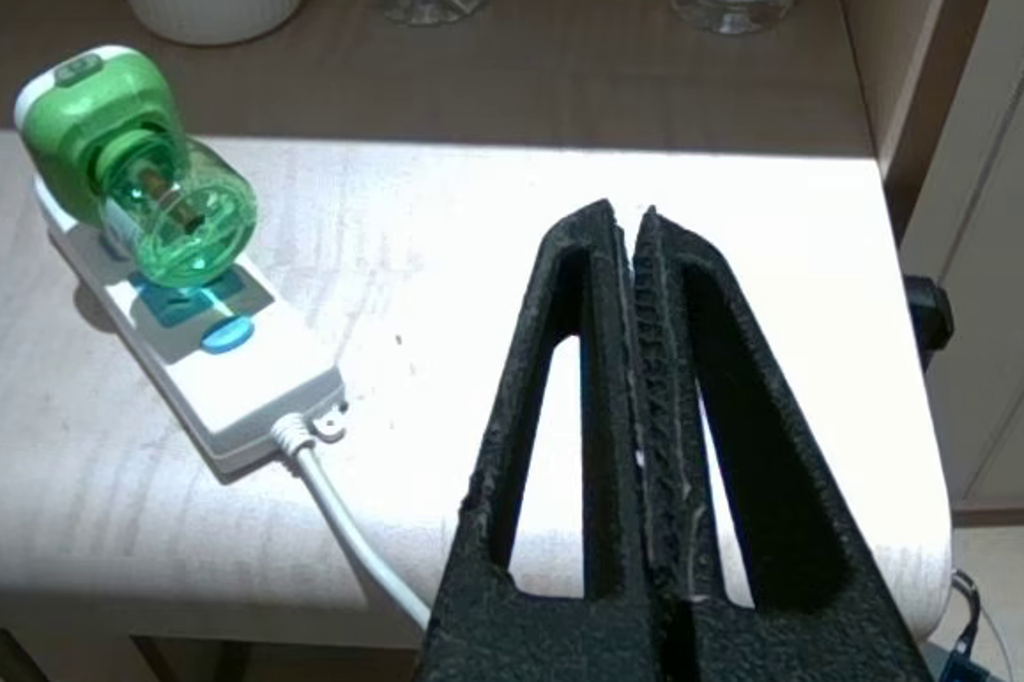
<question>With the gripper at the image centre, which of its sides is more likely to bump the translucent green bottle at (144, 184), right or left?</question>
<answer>Left</answer>
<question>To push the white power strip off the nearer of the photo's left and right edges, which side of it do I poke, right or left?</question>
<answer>Right</answer>
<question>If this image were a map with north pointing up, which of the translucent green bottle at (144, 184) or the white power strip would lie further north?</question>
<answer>The translucent green bottle</answer>
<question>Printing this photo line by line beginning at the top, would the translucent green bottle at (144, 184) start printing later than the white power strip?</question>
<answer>No</answer>
